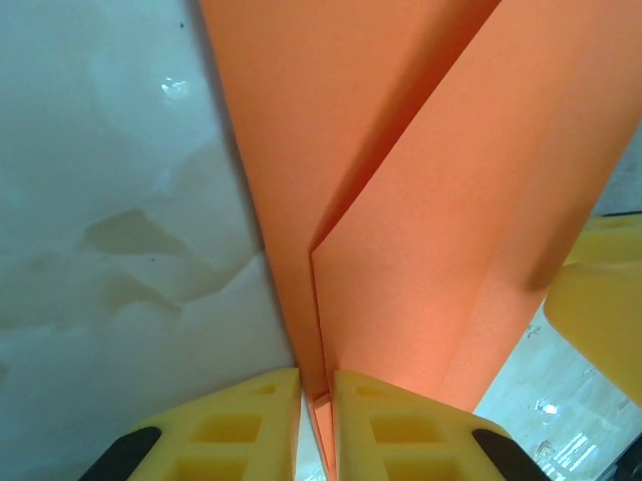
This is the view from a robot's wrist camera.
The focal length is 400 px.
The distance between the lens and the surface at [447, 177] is 9.4 centimeters.
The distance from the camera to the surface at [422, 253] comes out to 9.8 centimeters.
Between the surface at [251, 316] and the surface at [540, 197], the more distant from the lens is the surface at [540, 197].
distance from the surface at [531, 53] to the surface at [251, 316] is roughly 8.9 centimeters
